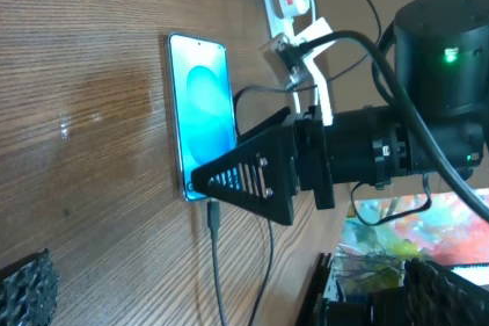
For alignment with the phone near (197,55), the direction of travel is left.
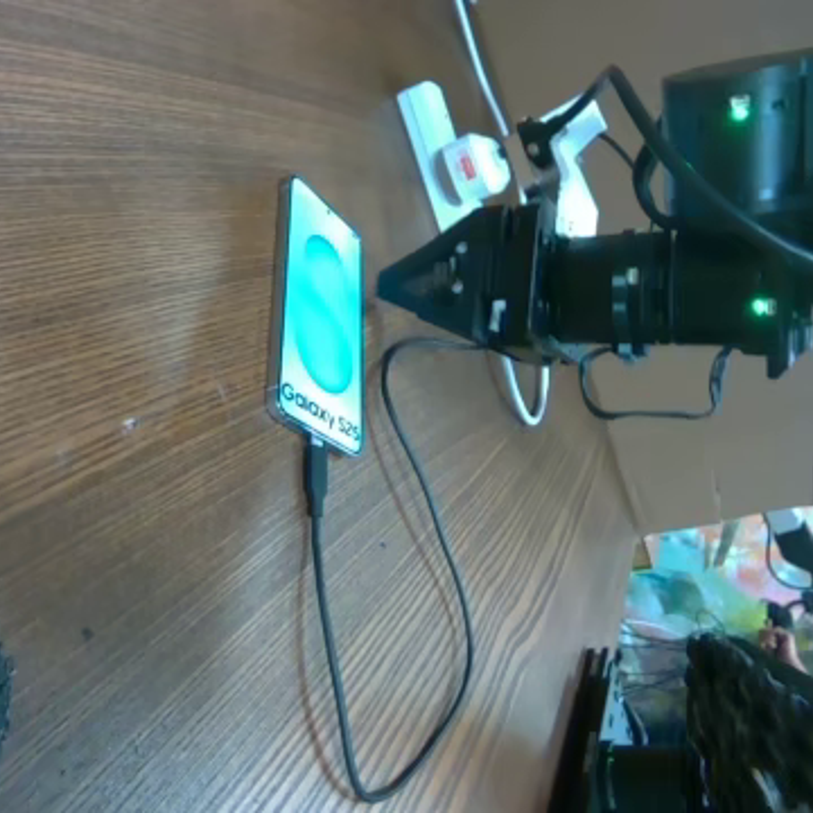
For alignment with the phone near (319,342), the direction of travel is left.
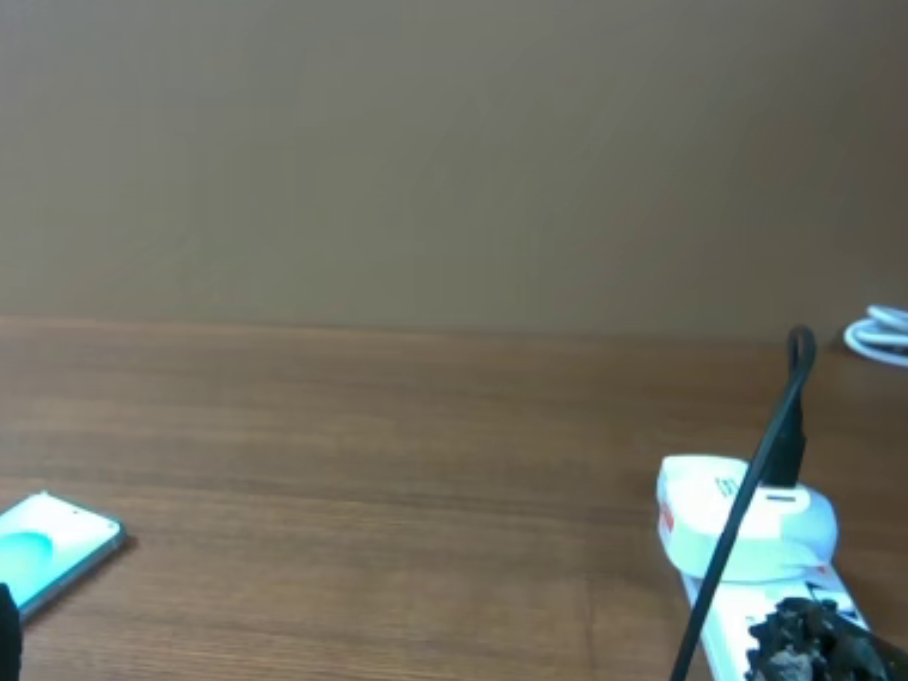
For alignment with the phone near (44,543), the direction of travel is left.
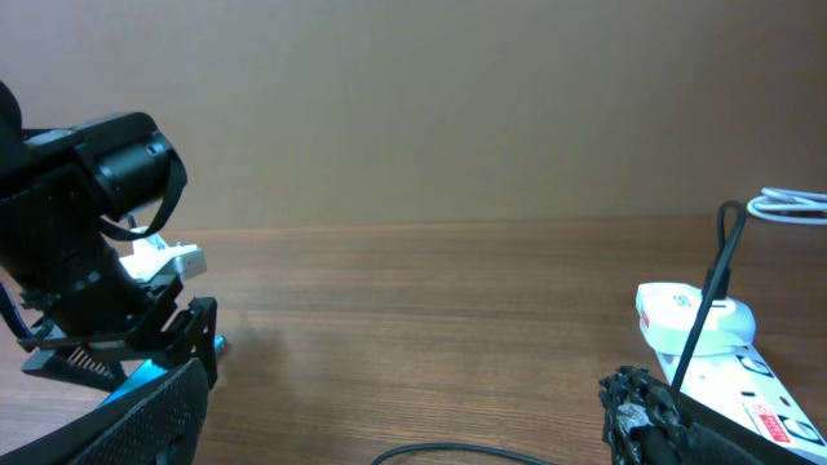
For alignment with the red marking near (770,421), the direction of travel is right.
